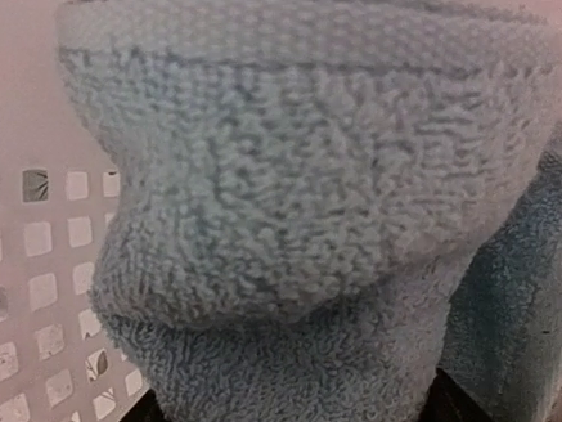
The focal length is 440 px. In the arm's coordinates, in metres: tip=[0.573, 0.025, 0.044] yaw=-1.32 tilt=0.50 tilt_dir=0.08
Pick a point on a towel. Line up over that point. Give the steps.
Towel: at (322, 139)
Going straight down, the gripper lands at: (302, 394)
Error right in the picture: about 0.000 m
Error up in the picture: about 0.055 m
Picture right, in the arm's axes = (cos(yaw), sin(yaw)) = (cos(-1.32), sin(-1.32)) = (0.248, -0.969)
Picture up, in the arm's axes = (-sin(yaw), cos(yaw)) = (0.969, 0.248)
Move = error right * picture right + error up * picture up = 0.000 * (0.248, -0.969) + 0.055 * (0.969, 0.248) = (0.053, 0.014) m
Target = tip + move = (0.573, 0.025) + (0.053, 0.014) = (0.626, 0.039) m
Length of the move = sqrt(0.053^2 + 0.014^2) = 0.055 m
Lined up to begin with (within 0.02 m)? 0.055 >= 0.02, so no
